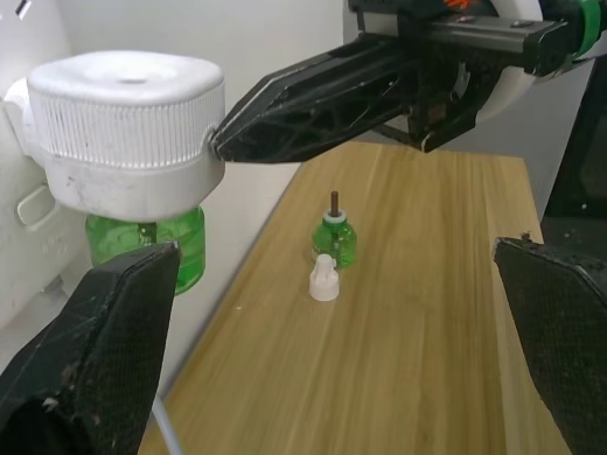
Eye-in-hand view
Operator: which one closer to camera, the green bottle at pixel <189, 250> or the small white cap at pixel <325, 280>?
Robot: green bottle
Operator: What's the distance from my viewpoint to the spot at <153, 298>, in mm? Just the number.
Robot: 85
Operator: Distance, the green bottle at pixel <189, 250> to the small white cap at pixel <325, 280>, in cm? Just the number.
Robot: 24.7
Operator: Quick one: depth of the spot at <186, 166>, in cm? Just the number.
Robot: 13.9
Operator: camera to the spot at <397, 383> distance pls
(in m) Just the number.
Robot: 0.339
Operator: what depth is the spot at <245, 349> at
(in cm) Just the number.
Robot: 36.8
